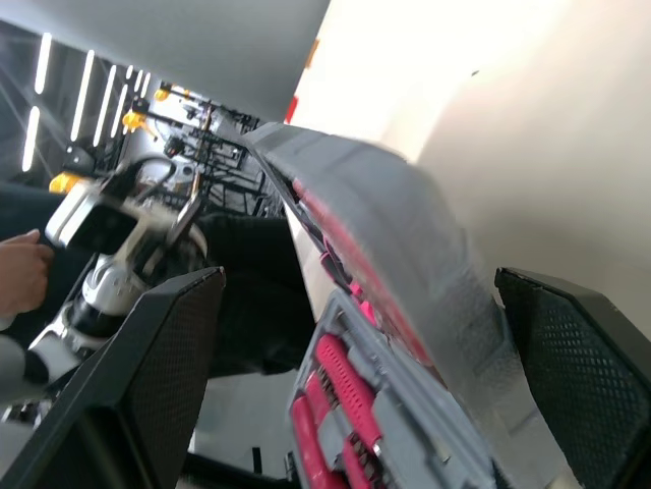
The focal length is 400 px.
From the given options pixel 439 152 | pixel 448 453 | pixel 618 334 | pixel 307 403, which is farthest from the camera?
pixel 307 403

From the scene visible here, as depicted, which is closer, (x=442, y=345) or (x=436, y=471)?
(x=442, y=345)

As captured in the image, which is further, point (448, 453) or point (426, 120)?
point (426, 120)

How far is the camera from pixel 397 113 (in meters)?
0.32

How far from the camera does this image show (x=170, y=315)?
70 mm

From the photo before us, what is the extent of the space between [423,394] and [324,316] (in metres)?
0.13

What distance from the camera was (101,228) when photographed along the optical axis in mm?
284

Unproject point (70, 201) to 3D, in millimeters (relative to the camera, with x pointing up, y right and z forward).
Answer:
(31, -181, 277)

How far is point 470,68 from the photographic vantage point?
0.783 ft

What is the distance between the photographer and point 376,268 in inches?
3.27

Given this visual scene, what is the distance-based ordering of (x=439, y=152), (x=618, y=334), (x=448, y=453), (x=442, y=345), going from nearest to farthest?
1. (x=618, y=334)
2. (x=442, y=345)
3. (x=448, y=453)
4. (x=439, y=152)

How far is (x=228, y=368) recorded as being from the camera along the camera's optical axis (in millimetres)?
818

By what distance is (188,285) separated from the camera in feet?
0.27

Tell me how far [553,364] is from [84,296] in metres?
0.35

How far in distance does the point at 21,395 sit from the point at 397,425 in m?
0.32

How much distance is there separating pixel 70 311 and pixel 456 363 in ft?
1.20

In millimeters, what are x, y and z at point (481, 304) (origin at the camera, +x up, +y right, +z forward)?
(-13, 33, 85)

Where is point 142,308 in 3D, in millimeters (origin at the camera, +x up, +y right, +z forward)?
(-12, -34, 73)

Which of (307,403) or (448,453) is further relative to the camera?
(307,403)

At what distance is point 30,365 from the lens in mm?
338

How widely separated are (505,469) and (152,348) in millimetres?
91

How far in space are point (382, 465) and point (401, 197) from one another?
179 mm

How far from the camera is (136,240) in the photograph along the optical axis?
30.6cm
